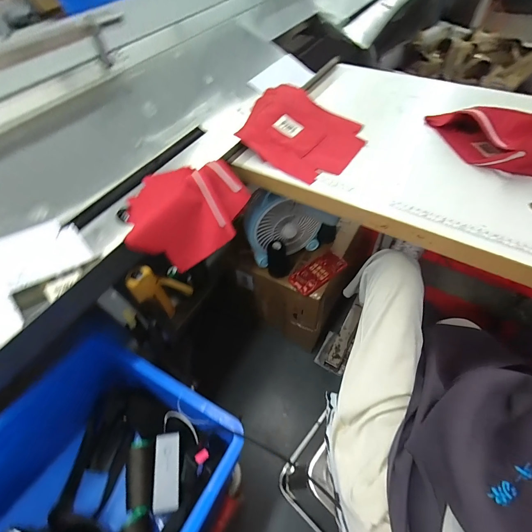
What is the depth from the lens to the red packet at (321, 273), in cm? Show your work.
Edges: (295, 289), (341, 257)
True size across the line of sight ≈ 15.5 cm
Size in pixels = √((341 − 295)² + (289 − 257)²) = 56 px
Focal length ≈ 290 px
Distance = focal length × true size / size in pixels = 290 × 15.5 / 56 = 80.3 cm
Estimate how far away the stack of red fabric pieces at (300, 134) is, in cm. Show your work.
Edges: (253, 106), (349, 163)
True size across the line of sight ≈ 21.9 cm
Size in pixels = √((349 − 253)² + (163 − 106)²) = 112 px
Distance = focal length × true size / size in pixels = 290 × 21.9 / 112 = 56.7 cm
